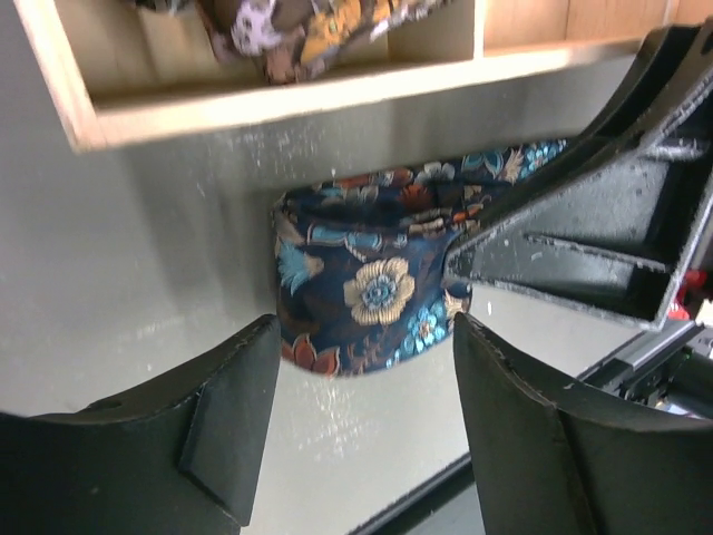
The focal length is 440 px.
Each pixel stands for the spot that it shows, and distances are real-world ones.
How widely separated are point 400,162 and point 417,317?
0.070 m

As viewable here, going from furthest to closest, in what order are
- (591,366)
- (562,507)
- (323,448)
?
(591,366) → (323,448) → (562,507)

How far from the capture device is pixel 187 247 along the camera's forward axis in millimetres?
156

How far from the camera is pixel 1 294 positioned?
0.130 meters

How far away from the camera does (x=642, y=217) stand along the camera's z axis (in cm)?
15.4

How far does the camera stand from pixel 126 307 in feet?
0.496

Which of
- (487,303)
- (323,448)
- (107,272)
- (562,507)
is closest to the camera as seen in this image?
(562,507)

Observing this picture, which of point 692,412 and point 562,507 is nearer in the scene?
point 562,507

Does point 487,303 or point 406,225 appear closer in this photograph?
point 406,225

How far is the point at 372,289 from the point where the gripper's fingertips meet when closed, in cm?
1.7

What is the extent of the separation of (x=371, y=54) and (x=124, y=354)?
0.144m

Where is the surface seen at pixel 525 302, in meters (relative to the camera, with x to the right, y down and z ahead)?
(0.109, 0.023, 0.289)

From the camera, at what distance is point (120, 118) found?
8.9cm

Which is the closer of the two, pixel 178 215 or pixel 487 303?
pixel 178 215

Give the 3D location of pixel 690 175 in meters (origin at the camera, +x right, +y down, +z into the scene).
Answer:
(0.108, -0.031, 0.142)

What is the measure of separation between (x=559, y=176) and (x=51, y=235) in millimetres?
184

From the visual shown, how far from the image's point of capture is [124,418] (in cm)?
6.4

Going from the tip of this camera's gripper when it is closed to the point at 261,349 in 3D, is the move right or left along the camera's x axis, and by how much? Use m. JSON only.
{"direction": "left", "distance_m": 0.030}

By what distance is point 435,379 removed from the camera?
0.265 m

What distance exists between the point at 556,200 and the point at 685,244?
1.69 inches

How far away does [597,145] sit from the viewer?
0.566 feet

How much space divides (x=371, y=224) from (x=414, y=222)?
0.74 inches

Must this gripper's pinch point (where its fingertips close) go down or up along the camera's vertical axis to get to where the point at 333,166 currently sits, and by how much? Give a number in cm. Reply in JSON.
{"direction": "up", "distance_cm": 6.0}

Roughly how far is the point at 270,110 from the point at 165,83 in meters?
0.049

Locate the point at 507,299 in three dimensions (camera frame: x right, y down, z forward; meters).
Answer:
(0.092, 0.020, 0.276)

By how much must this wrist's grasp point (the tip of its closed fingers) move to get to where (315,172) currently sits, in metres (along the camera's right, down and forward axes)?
(-0.019, -0.057, 0.024)

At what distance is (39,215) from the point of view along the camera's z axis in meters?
0.128
